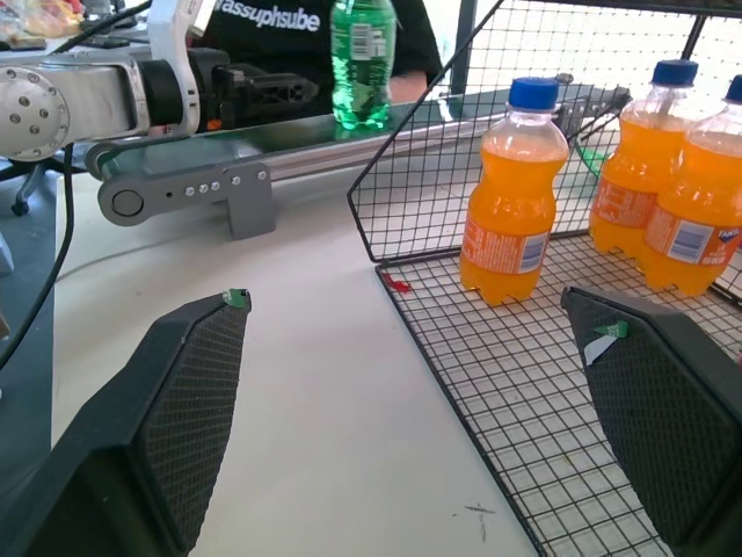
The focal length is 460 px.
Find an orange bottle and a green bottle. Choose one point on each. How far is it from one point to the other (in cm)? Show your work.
Orange bottle: at (655, 122), depth ≈ 35.3 cm
Green bottle: at (364, 23), depth ≈ 43.2 cm
Gap across the image ≈ 25.7 cm
Depth gap = 43.2 - 35.3 = 7.9 cm
Straight-line distance = sqrt(gap across the image^2 + depth gap^2) = sqrt(25.7^2 + 7.9^2) = 26.9 cm
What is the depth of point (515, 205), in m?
0.31
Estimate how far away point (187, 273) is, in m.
0.39
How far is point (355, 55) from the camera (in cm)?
44.5
